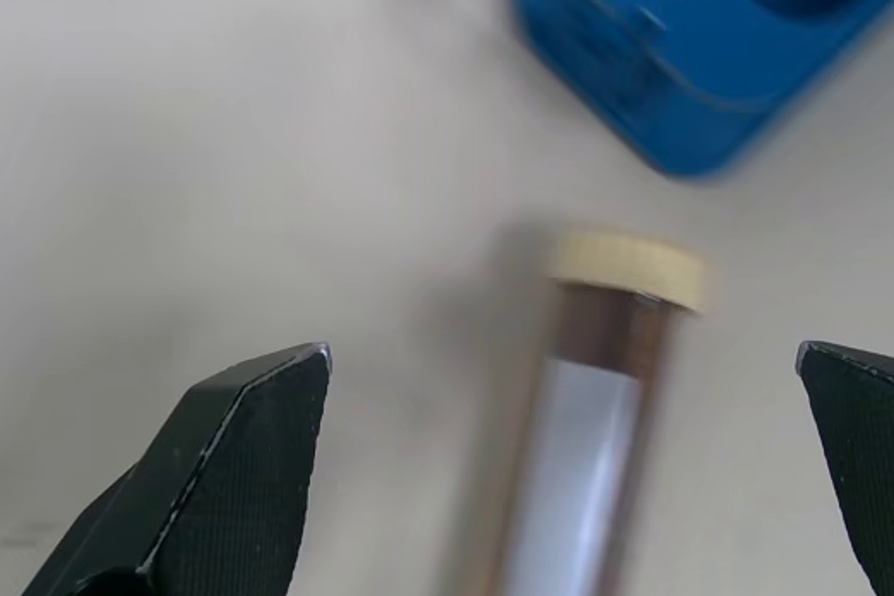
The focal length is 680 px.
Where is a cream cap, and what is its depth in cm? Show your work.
Pixel: (595, 257)
Edge pixels: (557, 249), (702, 281)
Size in the image = √((702 − 557)² + (281 − 249)²) = 148 px
Physical size ≈ 3.3 cm
Distance = focal length × physical size ÷ size in the image = 680 × 3.3 ÷ 148 = 15.2 cm
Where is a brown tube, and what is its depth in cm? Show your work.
Pixel: (625, 286)
Edge pixels: (520, 463), (638, 487)
Size in the image = √((638 − 520)² + (487 − 463)²) = 120 px
Physical size ≈ 2.6 cm
Distance = focal length × physical size ÷ size in the image = 680 × 2.6 ÷ 120 = 14.7 cm
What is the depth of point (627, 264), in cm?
14.3
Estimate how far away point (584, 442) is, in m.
0.14
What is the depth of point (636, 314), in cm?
14.2
